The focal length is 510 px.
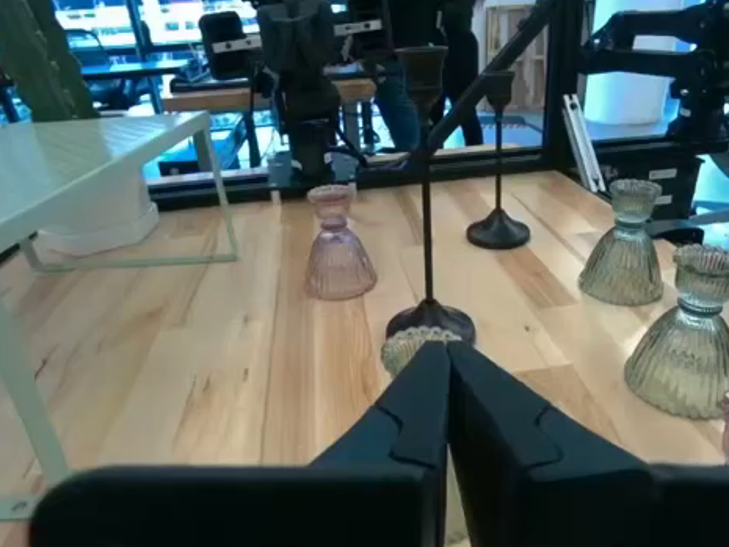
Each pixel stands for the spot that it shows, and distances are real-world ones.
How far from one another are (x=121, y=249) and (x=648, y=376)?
567 mm

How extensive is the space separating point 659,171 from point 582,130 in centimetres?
17.8

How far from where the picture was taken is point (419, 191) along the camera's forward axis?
2.375 feet

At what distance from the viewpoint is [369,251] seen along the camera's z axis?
1.821ft

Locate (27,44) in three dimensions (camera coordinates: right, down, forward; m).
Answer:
(-0.337, -0.230, 0.534)

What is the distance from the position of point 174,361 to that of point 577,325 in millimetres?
319

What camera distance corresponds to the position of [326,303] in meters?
0.47

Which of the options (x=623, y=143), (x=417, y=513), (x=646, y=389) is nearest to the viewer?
(x=417, y=513)

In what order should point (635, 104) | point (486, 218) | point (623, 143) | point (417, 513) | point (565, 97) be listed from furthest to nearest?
point (635, 104) > point (623, 143) > point (565, 97) > point (486, 218) > point (417, 513)

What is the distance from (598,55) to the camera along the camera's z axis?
704mm

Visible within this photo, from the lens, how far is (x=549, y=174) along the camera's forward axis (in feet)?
2.46

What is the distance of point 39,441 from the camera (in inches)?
10.38

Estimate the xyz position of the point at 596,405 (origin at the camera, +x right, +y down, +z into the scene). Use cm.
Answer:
(14.9, 8.5, 31.4)

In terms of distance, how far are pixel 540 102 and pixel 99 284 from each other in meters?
0.64

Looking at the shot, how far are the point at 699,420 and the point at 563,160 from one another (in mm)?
532

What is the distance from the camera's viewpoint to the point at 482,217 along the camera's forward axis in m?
0.62

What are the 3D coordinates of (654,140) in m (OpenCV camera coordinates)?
(0.457, -0.210, 0.767)

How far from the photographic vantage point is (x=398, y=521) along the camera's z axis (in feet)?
0.12

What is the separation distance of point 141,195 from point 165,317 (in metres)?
0.27

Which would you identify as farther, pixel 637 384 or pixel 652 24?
pixel 652 24

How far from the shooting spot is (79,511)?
0.121ft

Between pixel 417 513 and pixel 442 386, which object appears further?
pixel 442 386

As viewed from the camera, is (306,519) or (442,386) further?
(442,386)
